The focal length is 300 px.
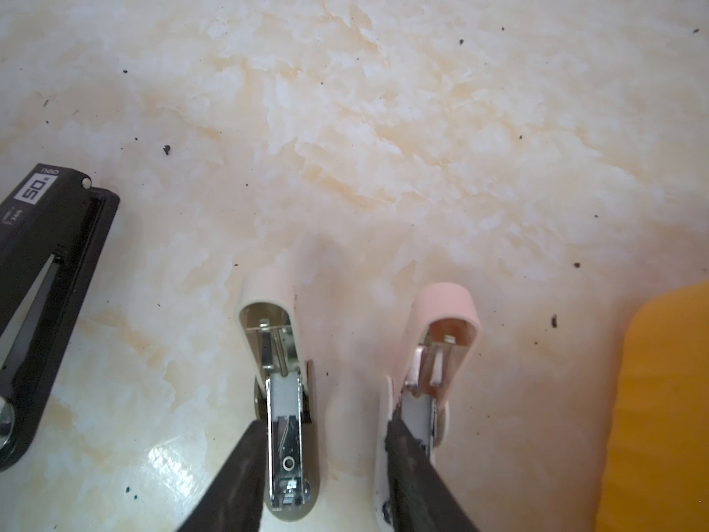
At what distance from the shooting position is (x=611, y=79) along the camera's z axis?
230mm

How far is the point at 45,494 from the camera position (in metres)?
0.134

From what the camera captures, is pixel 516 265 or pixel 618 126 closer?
pixel 516 265

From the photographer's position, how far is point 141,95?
0.203 meters

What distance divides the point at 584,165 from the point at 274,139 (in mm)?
203

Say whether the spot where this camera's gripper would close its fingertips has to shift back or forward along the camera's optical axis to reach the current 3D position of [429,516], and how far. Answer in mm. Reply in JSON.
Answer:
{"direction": "back", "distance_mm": 33}

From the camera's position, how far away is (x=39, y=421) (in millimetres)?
142

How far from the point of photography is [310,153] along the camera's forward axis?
198 mm

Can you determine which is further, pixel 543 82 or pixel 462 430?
pixel 543 82

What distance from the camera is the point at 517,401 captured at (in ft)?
0.539

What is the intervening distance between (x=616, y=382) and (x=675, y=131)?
0.166m

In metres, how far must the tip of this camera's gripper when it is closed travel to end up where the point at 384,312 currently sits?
0.087

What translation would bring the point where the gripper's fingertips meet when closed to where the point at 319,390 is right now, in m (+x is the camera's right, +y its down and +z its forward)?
(-0.008, 0.012, 0.064)

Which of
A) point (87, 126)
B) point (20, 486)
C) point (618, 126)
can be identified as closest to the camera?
point (20, 486)

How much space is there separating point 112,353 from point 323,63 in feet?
0.750

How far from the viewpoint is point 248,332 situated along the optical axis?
10.8 centimetres

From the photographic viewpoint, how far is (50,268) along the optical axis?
15.5 centimetres

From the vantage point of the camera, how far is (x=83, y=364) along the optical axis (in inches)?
5.97

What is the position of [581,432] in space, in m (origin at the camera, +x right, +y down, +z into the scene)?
(0.113, 0.079, 0.163)

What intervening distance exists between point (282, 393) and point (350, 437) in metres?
0.045

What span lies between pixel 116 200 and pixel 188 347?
10.4cm

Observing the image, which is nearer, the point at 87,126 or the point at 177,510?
the point at 177,510

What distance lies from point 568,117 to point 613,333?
5.31 inches

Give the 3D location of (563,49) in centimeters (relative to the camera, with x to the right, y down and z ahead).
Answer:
(15.2, -14.9, 23.6)

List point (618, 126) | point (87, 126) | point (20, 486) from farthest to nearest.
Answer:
point (618, 126), point (87, 126), point (20, 486)

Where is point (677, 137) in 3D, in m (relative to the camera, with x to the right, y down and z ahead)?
(0.209, -0.079, 0.219)

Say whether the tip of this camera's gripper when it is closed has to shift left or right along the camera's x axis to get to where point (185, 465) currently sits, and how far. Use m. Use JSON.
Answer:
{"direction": "left", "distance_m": 0.075}
